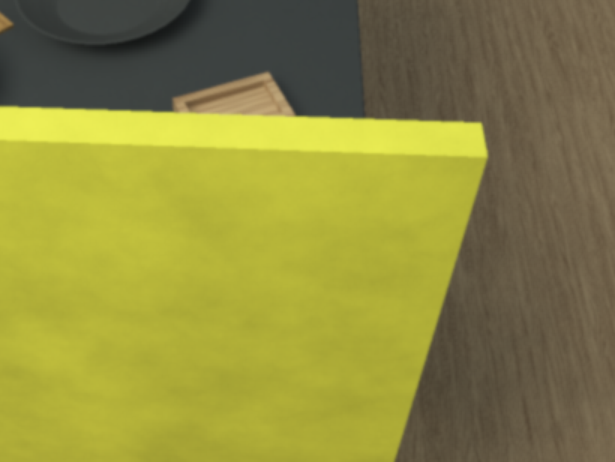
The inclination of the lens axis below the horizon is 52 deg.
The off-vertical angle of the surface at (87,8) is 90 deg.
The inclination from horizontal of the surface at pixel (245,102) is 0 deg.
